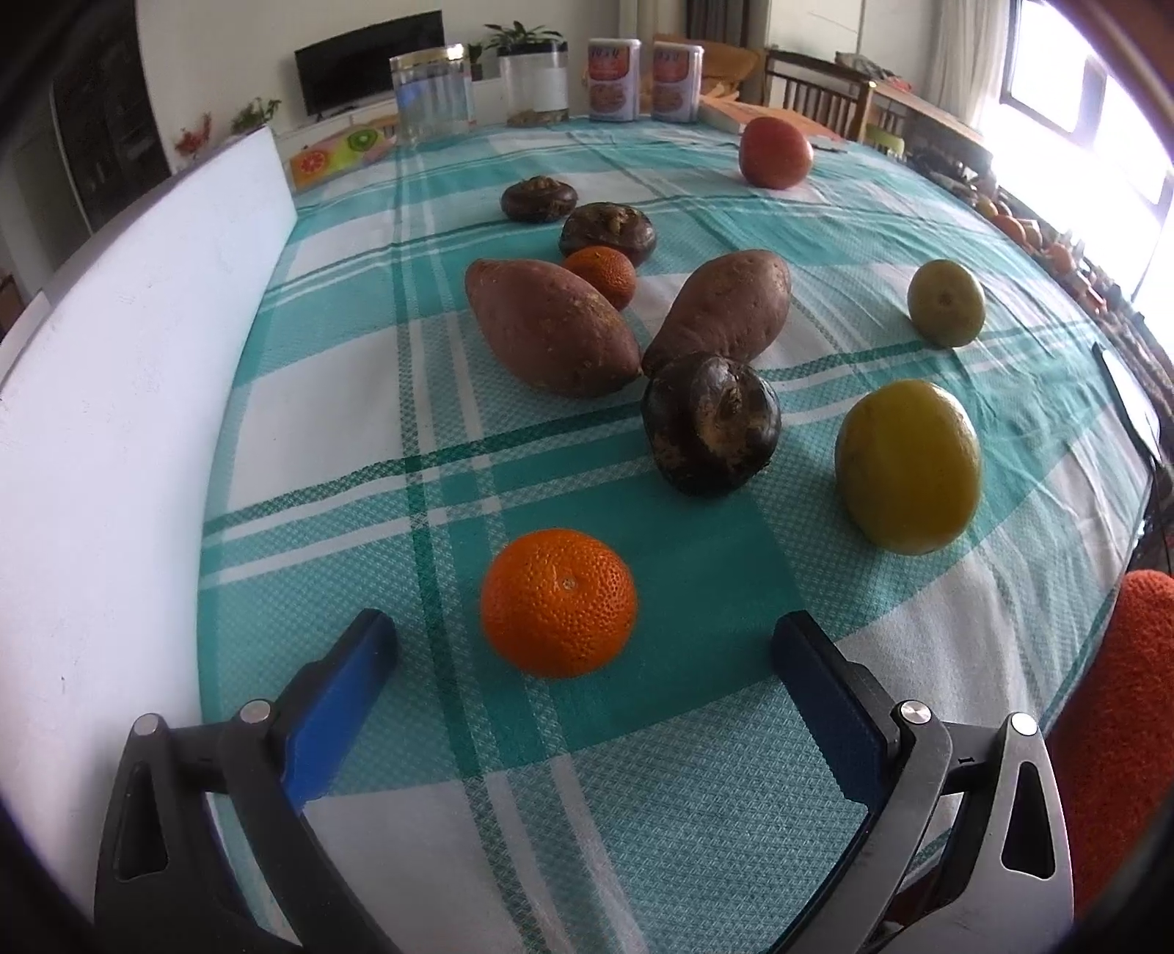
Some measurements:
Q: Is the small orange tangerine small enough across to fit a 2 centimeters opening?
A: No.
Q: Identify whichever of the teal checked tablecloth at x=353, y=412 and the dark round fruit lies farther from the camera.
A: The teal checked tablecloth.
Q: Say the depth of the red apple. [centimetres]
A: 25.6 centimeters.
